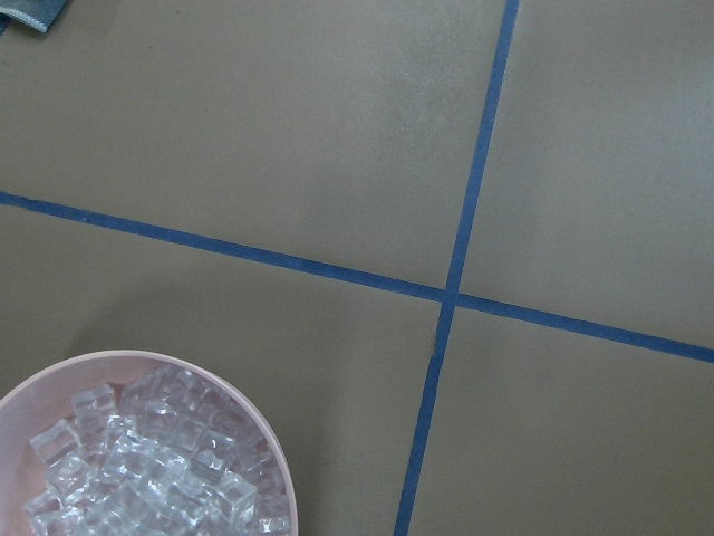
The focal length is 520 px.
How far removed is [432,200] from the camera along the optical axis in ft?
1.309

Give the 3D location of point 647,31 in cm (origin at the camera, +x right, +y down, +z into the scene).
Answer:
(23.0, -18.7, 40.9)

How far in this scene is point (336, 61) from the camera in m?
0.413

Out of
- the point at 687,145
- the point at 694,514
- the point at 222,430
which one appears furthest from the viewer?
the point at 687,145

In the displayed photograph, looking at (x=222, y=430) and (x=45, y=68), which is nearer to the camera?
(x=222, y=430)

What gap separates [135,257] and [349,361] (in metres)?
0.184

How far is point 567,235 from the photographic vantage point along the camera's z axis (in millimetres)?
394

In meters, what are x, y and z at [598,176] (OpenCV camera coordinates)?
(0.185, -0.069, 0.398)

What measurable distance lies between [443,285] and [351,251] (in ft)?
0.244

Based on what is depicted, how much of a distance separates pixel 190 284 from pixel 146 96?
0.156 metres

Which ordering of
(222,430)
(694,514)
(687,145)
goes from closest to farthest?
(222,430) → (694,514) → (687,145)

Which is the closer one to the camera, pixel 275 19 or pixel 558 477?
pixel 558 477

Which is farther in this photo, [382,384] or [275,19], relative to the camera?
[275,19]

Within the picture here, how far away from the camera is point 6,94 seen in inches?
16.41

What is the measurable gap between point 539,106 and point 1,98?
432 mm

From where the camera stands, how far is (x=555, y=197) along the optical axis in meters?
0.397

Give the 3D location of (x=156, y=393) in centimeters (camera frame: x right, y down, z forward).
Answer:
(-13.1, 8.3, 33.5)

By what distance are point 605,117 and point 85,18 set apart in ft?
1.400

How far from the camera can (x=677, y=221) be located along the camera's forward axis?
0.393 metres

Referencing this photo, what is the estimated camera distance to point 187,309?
39.4 cm

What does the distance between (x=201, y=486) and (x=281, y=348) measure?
108 millimetres

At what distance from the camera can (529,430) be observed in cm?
38.0

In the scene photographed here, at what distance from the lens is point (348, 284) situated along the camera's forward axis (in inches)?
15.50
